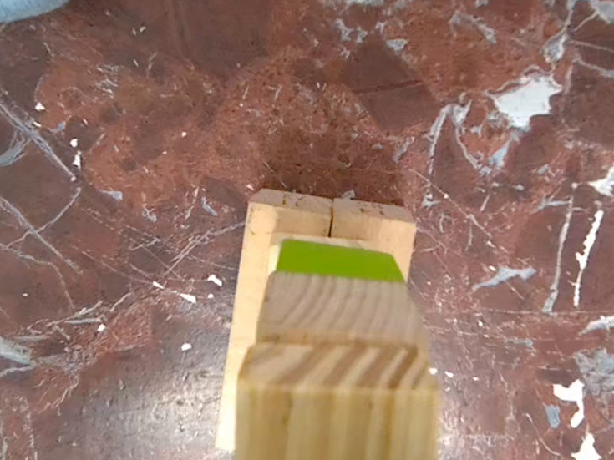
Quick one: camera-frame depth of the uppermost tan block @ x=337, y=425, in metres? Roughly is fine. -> Roughly 0.08 m from the viewpoint.
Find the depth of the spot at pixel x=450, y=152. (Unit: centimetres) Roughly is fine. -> It's 19 cm away.
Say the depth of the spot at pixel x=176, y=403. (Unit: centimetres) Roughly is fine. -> About 21 cm from the camera.
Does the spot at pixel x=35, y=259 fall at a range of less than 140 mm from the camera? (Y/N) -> N.
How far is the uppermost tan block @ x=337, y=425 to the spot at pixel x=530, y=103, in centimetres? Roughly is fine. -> 14 cm
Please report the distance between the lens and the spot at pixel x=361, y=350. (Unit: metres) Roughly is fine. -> Roughly 0.09 m.
